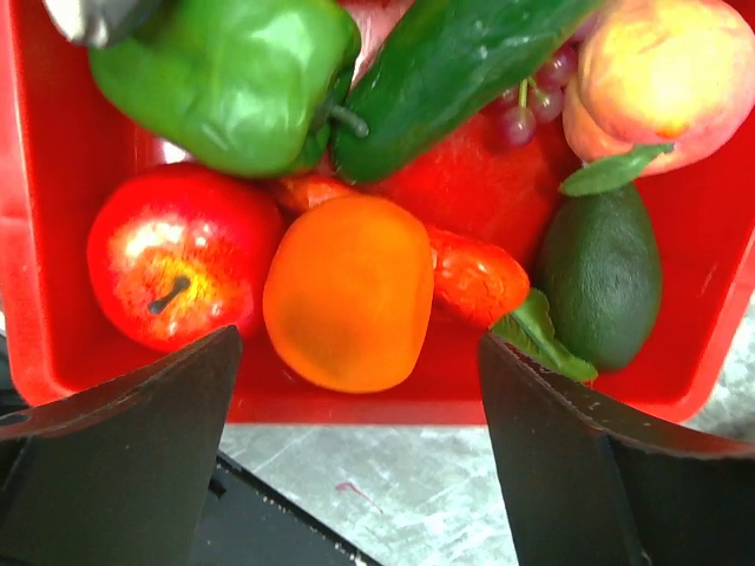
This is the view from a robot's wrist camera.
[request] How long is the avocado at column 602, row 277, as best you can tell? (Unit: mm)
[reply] 86 mm.
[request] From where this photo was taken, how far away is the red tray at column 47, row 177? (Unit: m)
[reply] 0.148 m.
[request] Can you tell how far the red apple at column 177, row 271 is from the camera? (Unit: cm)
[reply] 16.3 cm.
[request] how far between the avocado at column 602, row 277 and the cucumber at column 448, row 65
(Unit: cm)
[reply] 11.8 cm.
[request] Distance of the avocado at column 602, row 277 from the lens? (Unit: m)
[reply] 0.211 m.
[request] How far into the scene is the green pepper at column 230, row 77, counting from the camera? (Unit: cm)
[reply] 14.5 cm.
